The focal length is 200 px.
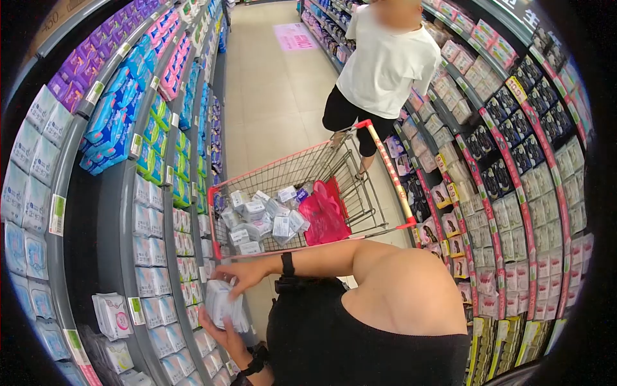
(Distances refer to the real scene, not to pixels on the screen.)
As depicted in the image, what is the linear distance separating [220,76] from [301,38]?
1.271m

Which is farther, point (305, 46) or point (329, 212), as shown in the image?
point (305, 46)

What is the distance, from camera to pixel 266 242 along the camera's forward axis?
102.5cm

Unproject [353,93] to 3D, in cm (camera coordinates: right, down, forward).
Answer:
(28.4, -46.1, 90.4)

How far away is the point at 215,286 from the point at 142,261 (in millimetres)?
276

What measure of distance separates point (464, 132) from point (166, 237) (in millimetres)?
1481

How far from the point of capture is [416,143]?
120.2 centimetres

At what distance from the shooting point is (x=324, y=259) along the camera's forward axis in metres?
0.417

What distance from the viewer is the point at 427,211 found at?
4.171ft

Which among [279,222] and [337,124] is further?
[337,124]

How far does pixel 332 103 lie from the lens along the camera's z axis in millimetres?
1113

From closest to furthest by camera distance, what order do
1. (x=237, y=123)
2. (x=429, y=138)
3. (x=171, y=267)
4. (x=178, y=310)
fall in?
1. (x=178, y=310)
2. (x=171, y=267)
3. (x=429, y=138)
4. (x=237, y=123)

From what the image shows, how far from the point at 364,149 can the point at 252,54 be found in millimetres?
1883

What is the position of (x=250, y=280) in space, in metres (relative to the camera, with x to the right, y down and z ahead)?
(-0.106, 0.213, 0.392)

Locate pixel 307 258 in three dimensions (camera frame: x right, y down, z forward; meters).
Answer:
(0.021, 0.167, 0.426)

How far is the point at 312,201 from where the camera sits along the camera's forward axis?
1.169 metres

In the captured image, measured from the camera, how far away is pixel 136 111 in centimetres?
47.6

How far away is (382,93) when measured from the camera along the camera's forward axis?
2.507 feet

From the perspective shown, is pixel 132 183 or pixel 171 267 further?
pixel 171 267

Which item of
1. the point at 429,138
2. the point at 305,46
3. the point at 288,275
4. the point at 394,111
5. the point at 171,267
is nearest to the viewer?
the point at 288,275

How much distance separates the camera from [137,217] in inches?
17.87

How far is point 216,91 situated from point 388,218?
1.857 metres

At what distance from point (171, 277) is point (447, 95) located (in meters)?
1.574
